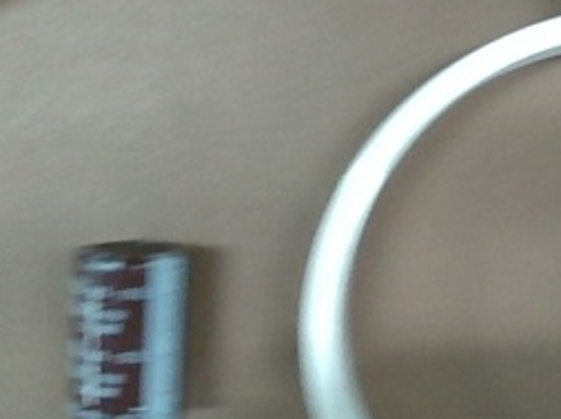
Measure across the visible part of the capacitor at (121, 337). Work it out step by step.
Physical span ≈ 2.9 cm
Edges: (70, 335), (185, 340)
Apparent span = sqrt((185 - 70)^2 + (340 - 335)^2) = 115 px
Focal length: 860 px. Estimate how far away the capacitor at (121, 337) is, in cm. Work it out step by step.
Depth = focal length * physical span / apparent span = 860 * 2.9 / 115 = 21.7 cm
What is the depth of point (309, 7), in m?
0.239
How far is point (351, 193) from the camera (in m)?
0.216
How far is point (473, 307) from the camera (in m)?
0.239
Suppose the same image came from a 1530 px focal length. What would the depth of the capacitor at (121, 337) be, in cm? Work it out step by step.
Depth = focal length * physical span / apparent span = 1530 * 2.9 / 115 = 38.6 cm
